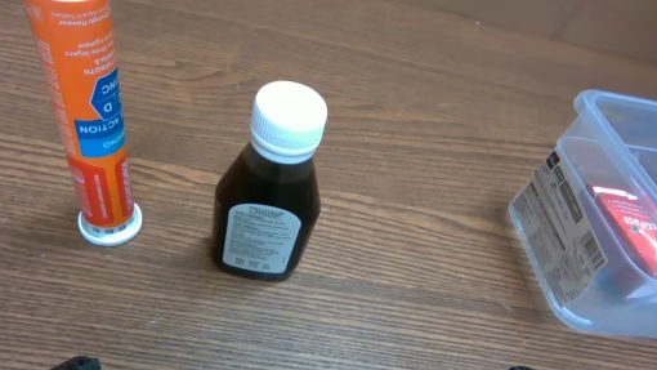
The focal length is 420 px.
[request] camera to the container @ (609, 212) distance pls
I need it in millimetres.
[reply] Depth: 231 mm.
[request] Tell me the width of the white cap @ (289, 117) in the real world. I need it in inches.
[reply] Around 1.1 in across.
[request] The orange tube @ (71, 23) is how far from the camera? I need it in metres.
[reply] Roughly 0.139 m from the viewpoint.
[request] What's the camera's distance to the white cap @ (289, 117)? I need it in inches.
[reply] It's roughly 6.3 in from the lens.
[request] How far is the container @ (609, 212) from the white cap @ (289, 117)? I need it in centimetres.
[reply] Just about 19.4 cm.
